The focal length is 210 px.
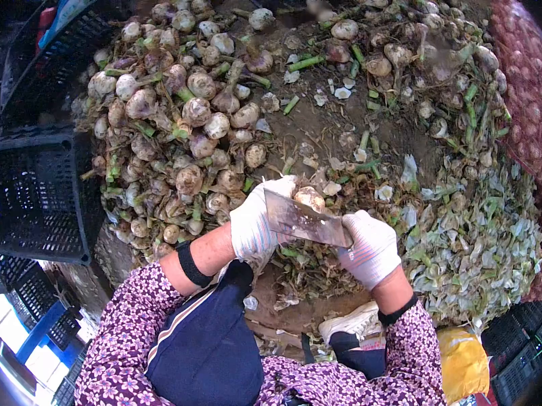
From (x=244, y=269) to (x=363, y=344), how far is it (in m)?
0.659

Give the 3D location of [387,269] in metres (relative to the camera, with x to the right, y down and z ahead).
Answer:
(0.169, 0.098, 0.260)

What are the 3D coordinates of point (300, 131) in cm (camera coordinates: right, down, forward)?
(6.1, -14.8, 41.2)

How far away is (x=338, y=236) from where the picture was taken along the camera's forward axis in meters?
0.272

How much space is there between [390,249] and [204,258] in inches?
10.45

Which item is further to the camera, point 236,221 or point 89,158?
point 89,158

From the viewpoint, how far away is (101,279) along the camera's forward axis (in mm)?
567

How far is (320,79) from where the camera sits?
0.376 m

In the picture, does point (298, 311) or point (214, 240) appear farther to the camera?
point (298, 311)

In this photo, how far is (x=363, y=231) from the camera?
0.857 ft

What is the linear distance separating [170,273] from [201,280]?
0.045 meters

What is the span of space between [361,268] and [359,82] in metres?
0.378

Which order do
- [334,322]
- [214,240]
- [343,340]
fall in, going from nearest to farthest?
[214,240] → [343,340] → [334,322]

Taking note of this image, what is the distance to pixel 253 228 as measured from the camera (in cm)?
25.1

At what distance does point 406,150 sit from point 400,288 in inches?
12.70

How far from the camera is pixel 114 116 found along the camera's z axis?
27.0cm

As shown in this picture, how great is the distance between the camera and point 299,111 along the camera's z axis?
15.59 inches

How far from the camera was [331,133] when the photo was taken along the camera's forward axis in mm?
413

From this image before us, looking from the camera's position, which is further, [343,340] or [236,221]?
[343,340]

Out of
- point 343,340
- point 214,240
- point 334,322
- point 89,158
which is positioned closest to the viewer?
point 214,240

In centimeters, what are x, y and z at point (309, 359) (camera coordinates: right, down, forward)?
(8.5, 34.6, 36.1)

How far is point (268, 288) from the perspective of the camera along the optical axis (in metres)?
0.538

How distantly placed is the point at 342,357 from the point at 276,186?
56.9 centimetres
